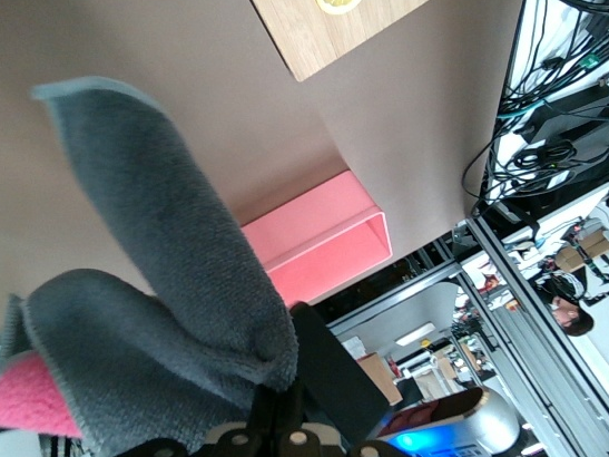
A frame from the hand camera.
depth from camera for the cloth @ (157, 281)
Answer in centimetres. 18.2 centimetres
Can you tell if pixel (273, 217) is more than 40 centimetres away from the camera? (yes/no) yes
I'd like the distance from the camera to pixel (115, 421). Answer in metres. 0.159 metres
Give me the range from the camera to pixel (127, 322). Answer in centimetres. 18.1 centimetres
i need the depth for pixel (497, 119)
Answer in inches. 34.2 inches
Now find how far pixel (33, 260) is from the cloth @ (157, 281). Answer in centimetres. 51.4 centimetres
